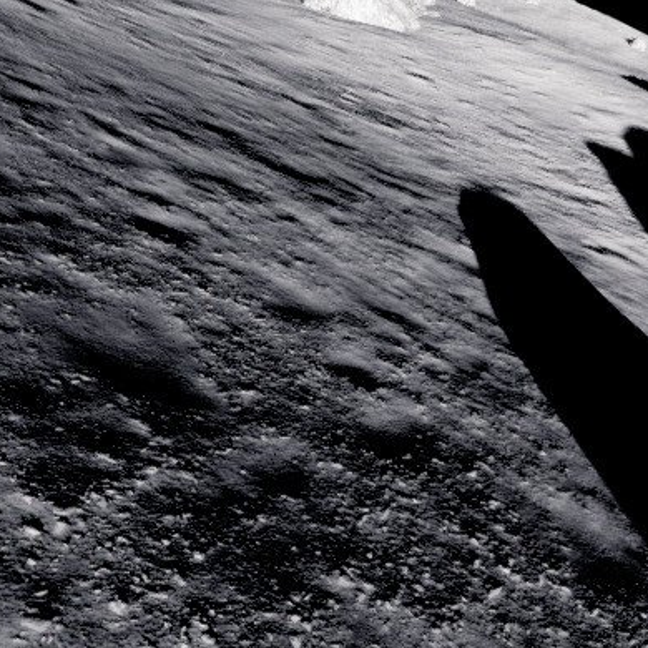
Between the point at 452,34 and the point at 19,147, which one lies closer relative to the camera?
the point at 19,147

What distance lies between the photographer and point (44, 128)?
810 cm

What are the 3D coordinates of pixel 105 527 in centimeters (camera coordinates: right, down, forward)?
(-130, 120, 328)

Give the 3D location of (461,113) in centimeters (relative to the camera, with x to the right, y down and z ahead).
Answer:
(632, -974, 2381)

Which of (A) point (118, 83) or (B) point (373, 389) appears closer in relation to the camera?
(B) point (373, 389)

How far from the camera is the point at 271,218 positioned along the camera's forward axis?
29.2 feet

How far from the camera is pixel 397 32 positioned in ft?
109

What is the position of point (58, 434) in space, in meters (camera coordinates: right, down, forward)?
(-1.80, 0.74, 3.68)

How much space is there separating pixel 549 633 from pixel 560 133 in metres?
27.1

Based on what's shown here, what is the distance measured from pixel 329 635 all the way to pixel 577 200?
66.2 feet

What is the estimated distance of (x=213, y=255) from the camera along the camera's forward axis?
6.99 meters

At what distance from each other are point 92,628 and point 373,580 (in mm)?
1800

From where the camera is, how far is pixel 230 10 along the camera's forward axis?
2605 cm

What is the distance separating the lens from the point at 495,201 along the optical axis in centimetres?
1626

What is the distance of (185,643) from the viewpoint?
2.91m

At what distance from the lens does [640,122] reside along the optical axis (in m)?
29.8

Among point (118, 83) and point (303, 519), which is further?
point (118, 83)

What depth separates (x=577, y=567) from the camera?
4765 mm

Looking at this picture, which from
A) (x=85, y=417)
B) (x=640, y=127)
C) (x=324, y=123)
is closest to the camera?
(x=85, y=417)

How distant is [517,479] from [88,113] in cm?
909

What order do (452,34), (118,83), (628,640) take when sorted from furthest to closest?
(452,34)
(118,83)
(628,640)

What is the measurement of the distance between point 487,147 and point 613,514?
728 inches

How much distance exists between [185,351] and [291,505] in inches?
72.9
